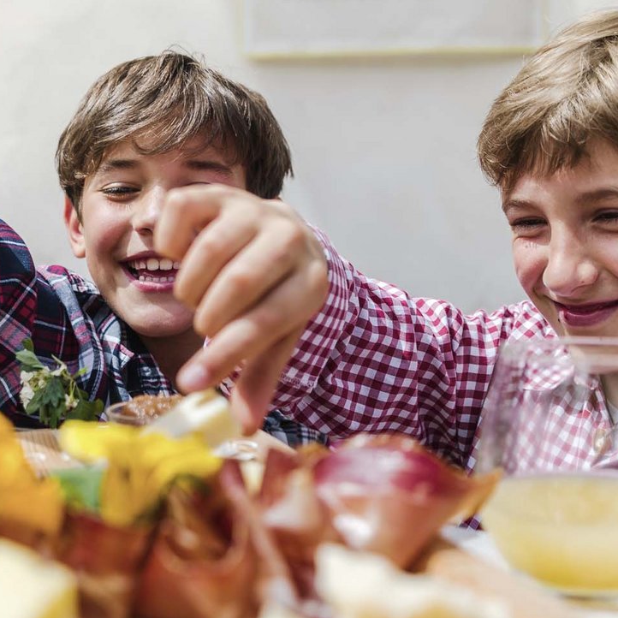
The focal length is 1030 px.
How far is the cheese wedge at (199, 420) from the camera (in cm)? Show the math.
Edges: (147, 426), (240, 426)
Actual span ≈ 6.1 cm
Span in pixels = 240 − 147 = 93 px
Distance from the camera = focal length × actual span ÷ span in pixels = 1030 × 6.1 ÷ 93 = 67.6 cm
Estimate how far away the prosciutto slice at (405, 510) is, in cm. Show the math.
Edges: (321, 456), (469, 516)
Actual span ≈ 9.0 cm
Span in pixels = √((469 − 321)² + (516 − 456)²) = 160 px
Distance from the camera = focal length × actual span ÷ span in pixels = 1030 × 9.0 ÷ 160 = 57.9 cm
